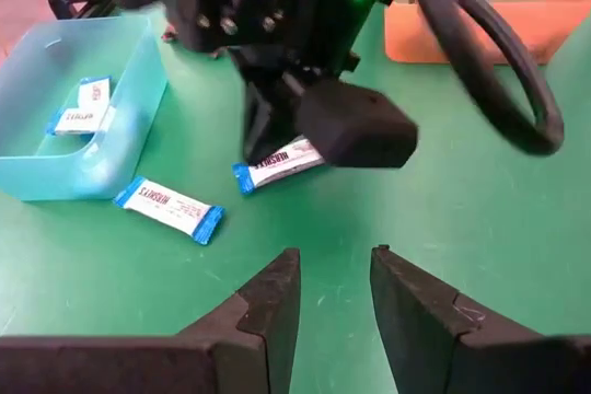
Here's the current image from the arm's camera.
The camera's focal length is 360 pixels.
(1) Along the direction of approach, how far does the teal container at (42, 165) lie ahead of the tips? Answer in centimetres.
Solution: 15.8 centimetres in the pointing direction.
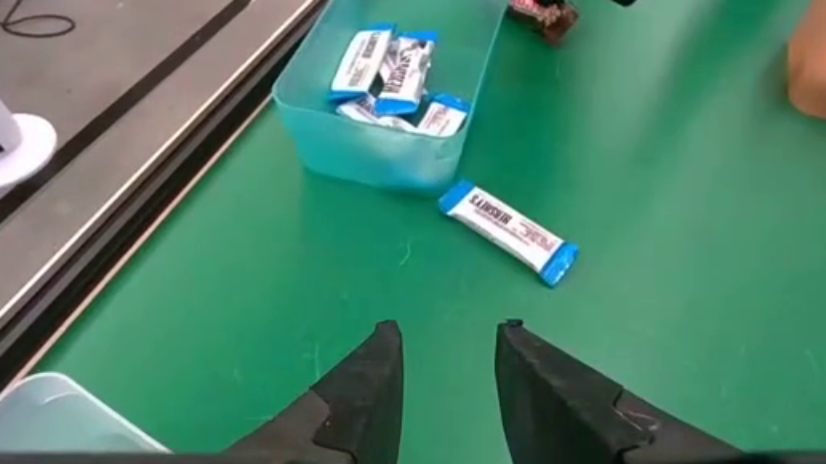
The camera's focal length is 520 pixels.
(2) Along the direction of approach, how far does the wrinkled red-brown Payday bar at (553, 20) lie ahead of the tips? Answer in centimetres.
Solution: 39.0 centimetres in the pointing direction.
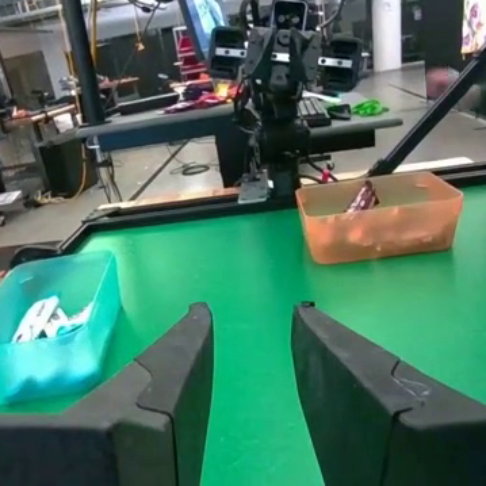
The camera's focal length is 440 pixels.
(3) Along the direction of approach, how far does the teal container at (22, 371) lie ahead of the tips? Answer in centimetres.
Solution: 22.0 centimetres in the pointing direction.
